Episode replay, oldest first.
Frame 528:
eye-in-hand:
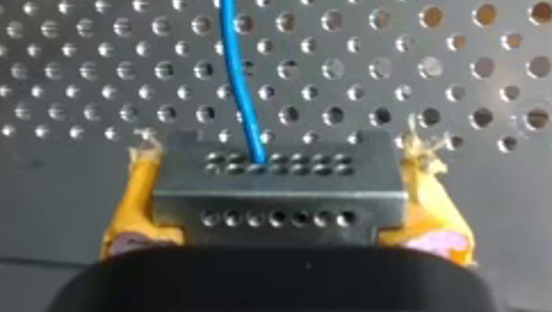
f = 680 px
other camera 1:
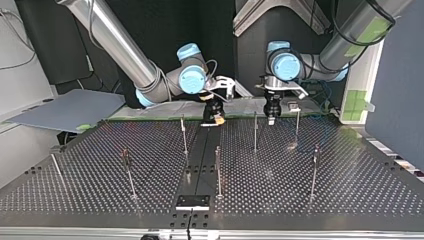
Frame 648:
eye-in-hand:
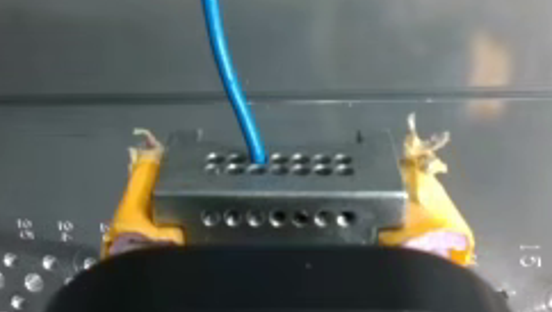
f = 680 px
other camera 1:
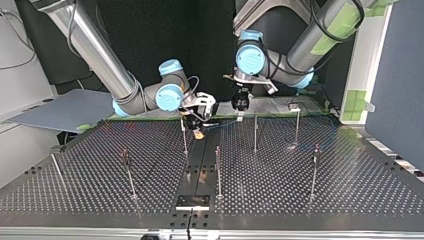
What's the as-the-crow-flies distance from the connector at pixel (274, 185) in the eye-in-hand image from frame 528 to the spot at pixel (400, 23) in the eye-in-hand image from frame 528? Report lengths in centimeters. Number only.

18.0

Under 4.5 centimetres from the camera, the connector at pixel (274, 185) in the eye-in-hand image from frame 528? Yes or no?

No.

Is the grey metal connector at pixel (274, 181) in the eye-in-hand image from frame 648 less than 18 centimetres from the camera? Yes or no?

Yes.

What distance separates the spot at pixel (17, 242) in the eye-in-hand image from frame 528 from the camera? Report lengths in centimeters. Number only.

36.1

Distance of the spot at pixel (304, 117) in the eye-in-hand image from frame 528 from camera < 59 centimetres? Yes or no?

Yes.

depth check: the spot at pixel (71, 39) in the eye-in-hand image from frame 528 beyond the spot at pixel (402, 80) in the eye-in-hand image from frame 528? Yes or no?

Yes.

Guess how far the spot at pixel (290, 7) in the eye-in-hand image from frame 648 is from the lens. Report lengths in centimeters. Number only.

22.9

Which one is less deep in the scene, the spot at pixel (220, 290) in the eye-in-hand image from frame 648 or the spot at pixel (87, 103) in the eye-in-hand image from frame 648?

spot at pixel (220, 290) in the eye-in-hand image from frame 648

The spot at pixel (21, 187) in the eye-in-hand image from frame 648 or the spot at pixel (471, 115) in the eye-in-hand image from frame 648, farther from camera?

spot at pixel (21, 187) in the eye-in-hand image from frame 648

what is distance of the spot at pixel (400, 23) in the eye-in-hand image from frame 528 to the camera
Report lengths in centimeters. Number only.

27.5

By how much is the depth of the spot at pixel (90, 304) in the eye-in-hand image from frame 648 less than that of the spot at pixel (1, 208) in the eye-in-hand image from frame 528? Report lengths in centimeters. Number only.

28.0

